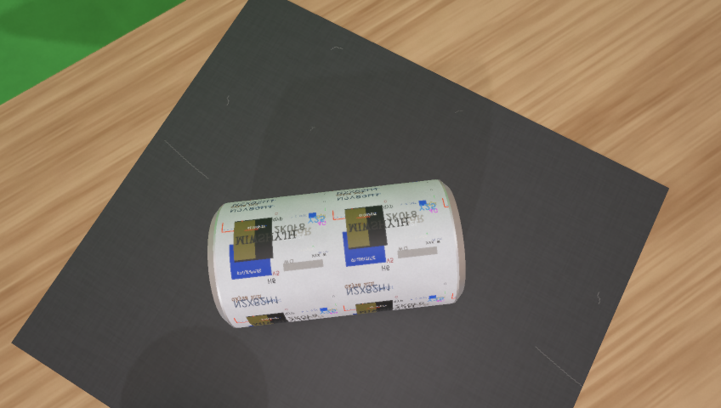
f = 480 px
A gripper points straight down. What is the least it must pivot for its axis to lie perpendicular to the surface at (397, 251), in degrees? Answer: Approximately 12 deg.
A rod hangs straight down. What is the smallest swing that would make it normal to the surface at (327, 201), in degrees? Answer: Approximately 46 deg.
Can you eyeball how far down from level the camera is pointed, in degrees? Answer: Approximately 77 deg.
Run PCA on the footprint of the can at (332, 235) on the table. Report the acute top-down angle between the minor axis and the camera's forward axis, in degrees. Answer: Approximately 6 deg.
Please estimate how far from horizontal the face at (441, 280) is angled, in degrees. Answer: Approximately 43 deg.
